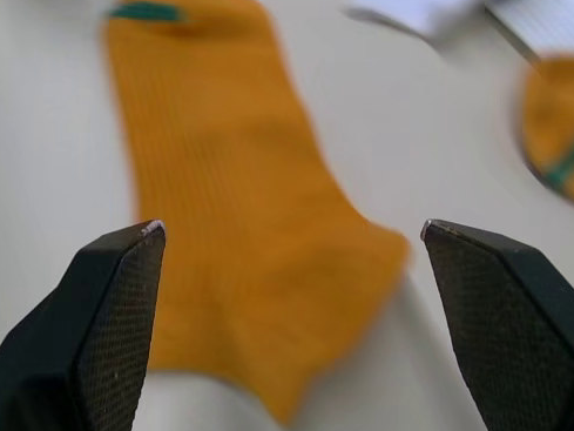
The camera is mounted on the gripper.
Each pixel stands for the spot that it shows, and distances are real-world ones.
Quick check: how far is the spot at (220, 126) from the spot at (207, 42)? 0.054 m
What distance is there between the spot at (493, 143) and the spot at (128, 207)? 0.152 m
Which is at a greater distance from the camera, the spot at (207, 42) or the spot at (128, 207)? The spot at (207, 42)
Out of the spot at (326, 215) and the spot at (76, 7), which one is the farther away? The spot at (76, 7)
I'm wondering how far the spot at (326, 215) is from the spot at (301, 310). 0.038 m
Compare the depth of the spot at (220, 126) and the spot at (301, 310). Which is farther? The spot at (220, 126)
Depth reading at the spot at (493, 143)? 0.198 m
